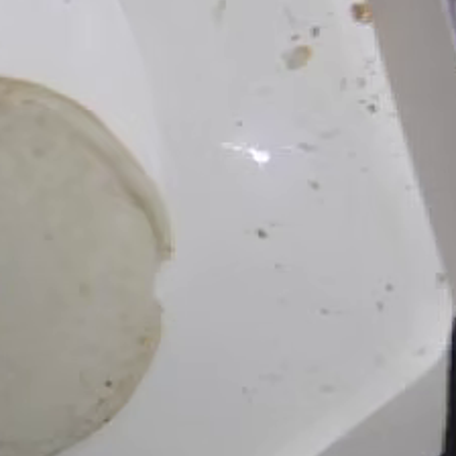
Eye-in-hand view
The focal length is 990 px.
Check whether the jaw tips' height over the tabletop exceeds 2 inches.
Yes.
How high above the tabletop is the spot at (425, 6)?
0.7 inches.
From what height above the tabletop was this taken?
9.1 inches.
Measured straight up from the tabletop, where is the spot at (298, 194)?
0.0 inches.
